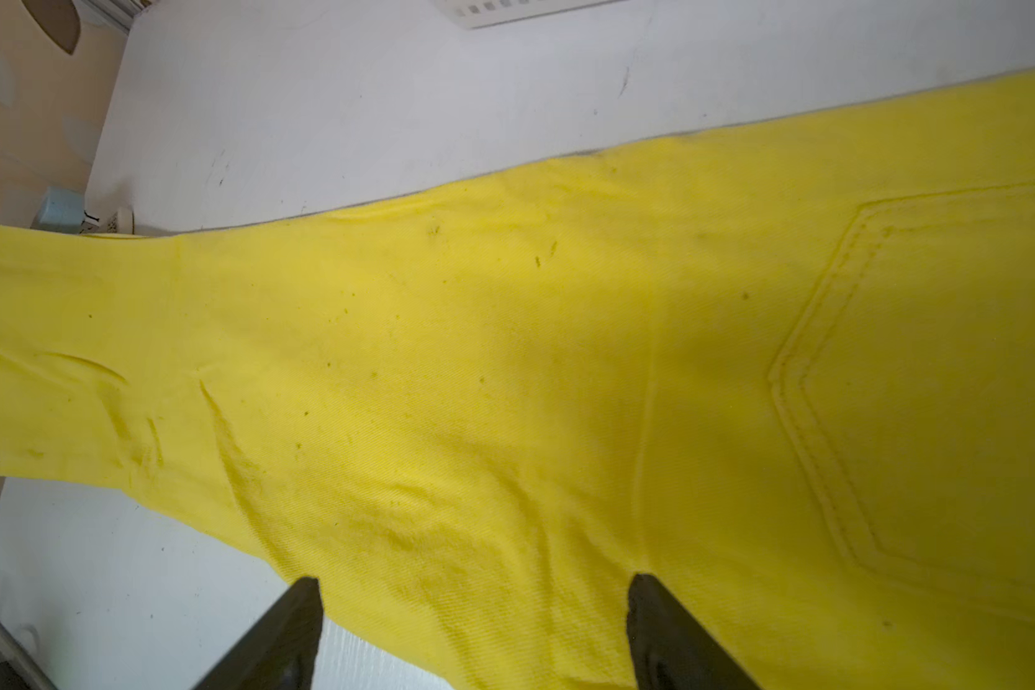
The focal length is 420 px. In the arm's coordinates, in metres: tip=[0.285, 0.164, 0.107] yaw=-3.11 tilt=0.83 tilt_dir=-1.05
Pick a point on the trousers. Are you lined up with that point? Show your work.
Trousers: pixel (507, 354)
Spot straight below the gripper: (567, 551)
Offset right in the image ≈ -0.024 m
Offset up in the image ≈ 0.082 m
Image right, in the arm's axes = (cos(yaw), sin(yaw)) = (cos(-3.11), sin(-3.11)) = (-1.000, -0.032)
Image up, in the arm's axes = (-sin(yaw), cos(yaw)) = (0.032, -1.000)
Move = offset right · image right + offset up · image up = -0.024 · (-1.000, -0.032) + 0.082 · (0.032, -1.000) = (0.027, -0.081) m
Target = tip + move = (0.285, 0.164) + (0.027, -0.081) = (0.312, 0.083) m
Length of the move = √(0.027² + (-0.081)²) = 0.085 m
Lined up (within 0.02 m)? 0.085 ≥ 0.02, so no
